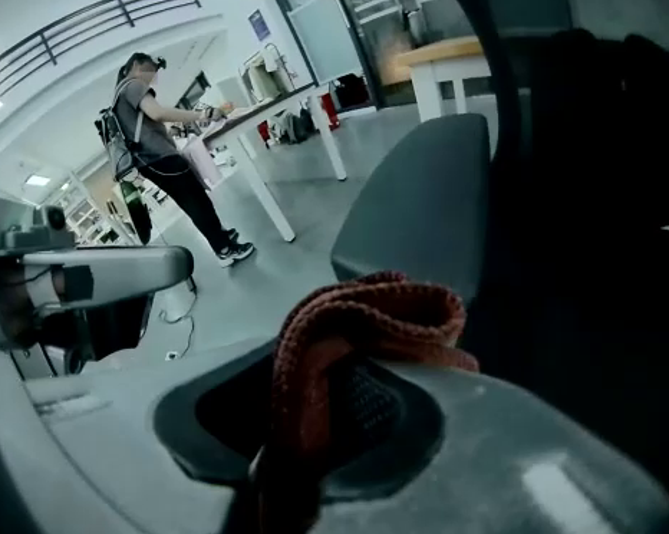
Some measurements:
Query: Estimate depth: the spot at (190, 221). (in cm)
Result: 236.2 cm.
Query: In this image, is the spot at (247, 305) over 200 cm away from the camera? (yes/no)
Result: No.
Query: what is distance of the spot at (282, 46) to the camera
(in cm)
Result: 204.8 cm.
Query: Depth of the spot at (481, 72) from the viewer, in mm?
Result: 280 mm.
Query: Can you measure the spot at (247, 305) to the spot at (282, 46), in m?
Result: 3.403 m.
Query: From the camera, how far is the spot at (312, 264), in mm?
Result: 1133 mm.
